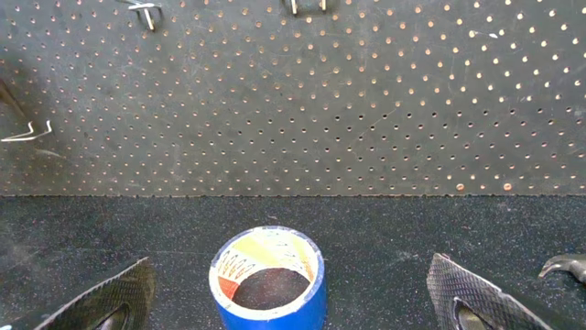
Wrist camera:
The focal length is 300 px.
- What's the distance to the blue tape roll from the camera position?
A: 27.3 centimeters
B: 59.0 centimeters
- A
